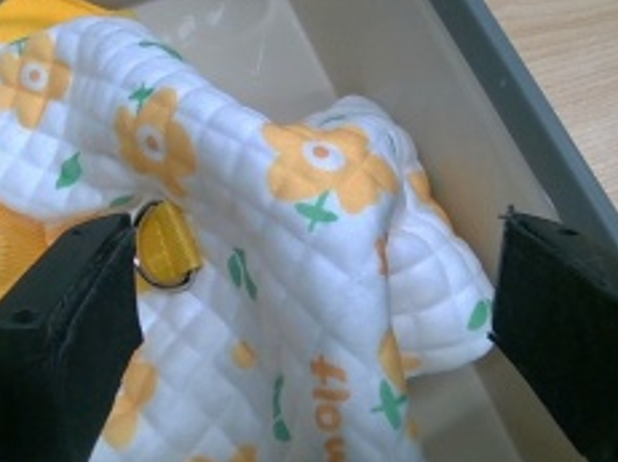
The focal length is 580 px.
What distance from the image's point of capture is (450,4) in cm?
14.3

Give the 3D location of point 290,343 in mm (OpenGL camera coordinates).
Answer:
(-4, -23, -118)

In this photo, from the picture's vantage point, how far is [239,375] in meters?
0.144

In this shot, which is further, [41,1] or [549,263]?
[41,1]

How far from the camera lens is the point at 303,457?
0.394 feet

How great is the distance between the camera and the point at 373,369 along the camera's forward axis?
0.349 feet

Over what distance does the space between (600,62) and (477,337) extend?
0.529 feet

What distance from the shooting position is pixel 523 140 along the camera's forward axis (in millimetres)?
137

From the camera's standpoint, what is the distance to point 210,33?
0.752 ft

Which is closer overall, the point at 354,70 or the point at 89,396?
the point at 89,396

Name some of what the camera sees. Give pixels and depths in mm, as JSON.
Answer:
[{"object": "cloth", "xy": [252, 249], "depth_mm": 128}]

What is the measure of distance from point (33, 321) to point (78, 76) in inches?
4.69

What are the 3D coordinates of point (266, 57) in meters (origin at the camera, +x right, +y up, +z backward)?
(-0.017, 0.069, -0.229)

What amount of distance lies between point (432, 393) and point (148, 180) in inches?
4.51

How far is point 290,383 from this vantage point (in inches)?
4.79

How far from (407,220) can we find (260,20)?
0.434ft

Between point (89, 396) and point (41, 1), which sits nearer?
point (89, 396)

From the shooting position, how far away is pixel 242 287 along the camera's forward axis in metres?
0.140
